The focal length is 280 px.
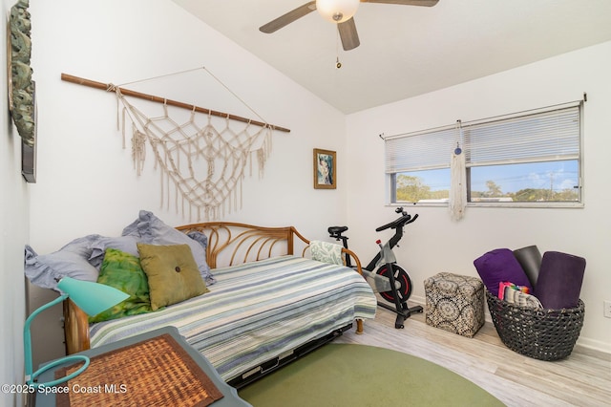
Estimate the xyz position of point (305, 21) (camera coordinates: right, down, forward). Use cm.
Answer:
(0, -156, 241)

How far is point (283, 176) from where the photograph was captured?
3.23m

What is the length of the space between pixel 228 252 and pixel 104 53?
6.17ft

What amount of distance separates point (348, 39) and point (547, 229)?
7.59 ft

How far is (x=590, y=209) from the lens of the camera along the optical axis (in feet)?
7.38

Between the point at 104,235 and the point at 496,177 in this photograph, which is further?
the point at 496,177

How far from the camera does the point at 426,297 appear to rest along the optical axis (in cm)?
275

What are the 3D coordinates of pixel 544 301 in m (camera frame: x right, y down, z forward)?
(1.81, 0.74, 2.13)

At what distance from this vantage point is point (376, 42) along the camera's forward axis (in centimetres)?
254

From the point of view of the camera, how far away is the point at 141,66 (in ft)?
7.38

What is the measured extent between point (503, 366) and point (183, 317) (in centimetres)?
224

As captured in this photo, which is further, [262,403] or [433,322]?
[433,322]

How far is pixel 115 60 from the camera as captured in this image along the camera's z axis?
212cm

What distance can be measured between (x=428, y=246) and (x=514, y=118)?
1.49 m

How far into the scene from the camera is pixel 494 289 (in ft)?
7.68

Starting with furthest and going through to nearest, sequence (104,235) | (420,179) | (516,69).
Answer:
1. (420,179)
2. (516,69)
3. (104,235)

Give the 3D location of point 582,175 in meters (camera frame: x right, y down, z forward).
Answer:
(2.26, -0.23, 2.29)

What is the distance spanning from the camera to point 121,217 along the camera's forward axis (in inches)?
83.8

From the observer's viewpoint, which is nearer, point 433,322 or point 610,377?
point 610,377

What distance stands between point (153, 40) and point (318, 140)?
2.00 metres

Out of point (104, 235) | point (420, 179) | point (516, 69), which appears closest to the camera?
point (104, 235)

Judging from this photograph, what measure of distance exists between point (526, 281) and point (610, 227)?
0.72m

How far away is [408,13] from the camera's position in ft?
7.20
